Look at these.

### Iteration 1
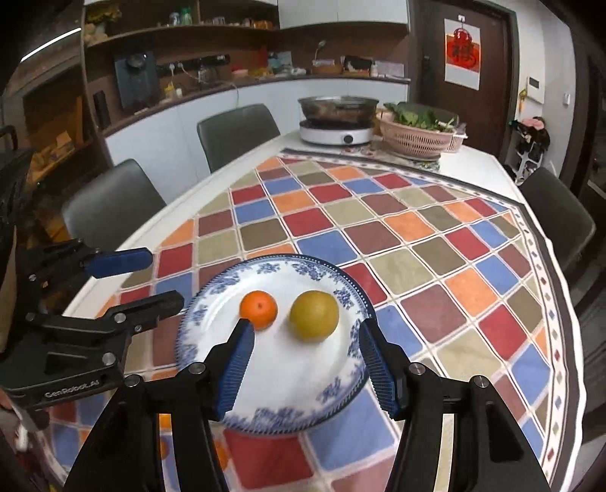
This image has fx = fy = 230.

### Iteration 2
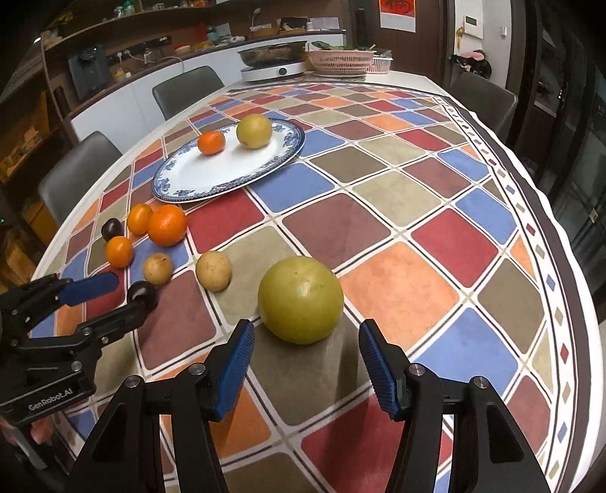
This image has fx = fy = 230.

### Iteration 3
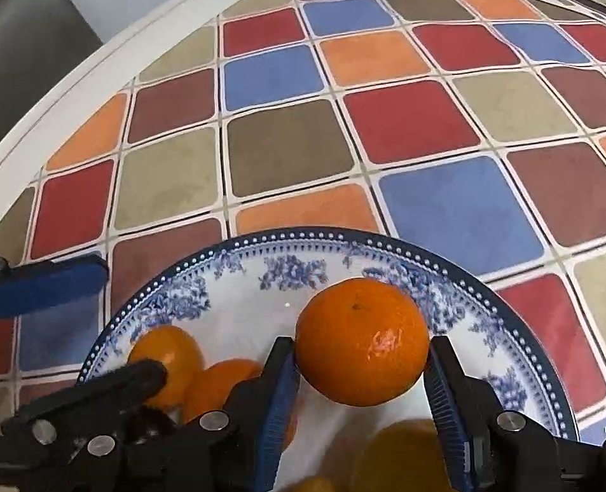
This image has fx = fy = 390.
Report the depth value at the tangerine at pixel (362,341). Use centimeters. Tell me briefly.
Approximately 9.8 cm.
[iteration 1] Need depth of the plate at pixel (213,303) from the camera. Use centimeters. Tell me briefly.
The depth is 26.1 cm.
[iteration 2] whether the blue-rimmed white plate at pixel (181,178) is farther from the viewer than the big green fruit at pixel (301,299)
yes
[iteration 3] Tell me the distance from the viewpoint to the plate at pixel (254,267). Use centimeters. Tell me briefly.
It's about 17.2 cm away.
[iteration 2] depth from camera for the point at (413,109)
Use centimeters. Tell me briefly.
37.0 cm or so.
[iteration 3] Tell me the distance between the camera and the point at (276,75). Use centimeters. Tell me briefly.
Maybe 25.9 cm.
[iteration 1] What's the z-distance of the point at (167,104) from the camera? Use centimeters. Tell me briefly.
72.5 cm from the camera.
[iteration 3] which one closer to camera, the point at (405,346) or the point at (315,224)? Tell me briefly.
Going with the point at (405,346).
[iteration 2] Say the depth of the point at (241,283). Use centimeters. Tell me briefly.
The camera is 16.3 cm from the point at (241,283).
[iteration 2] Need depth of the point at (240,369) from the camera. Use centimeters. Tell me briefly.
Roughly 9.0 cm from the viewpoint.
